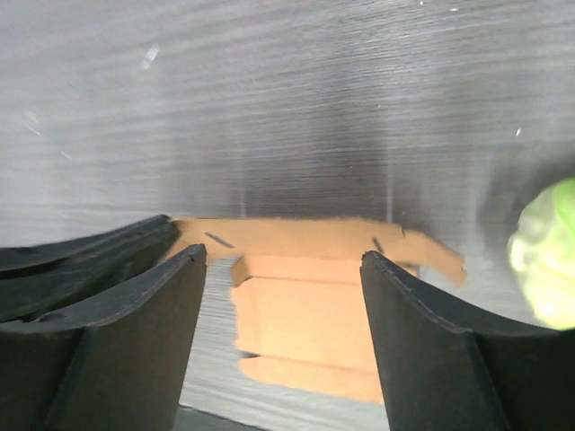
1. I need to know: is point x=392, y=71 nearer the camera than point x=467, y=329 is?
no
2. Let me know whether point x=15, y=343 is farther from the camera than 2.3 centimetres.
yes
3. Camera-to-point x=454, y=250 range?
25.7 centimetres or so.
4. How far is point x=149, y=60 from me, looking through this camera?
It's 32.3 centimetres away.
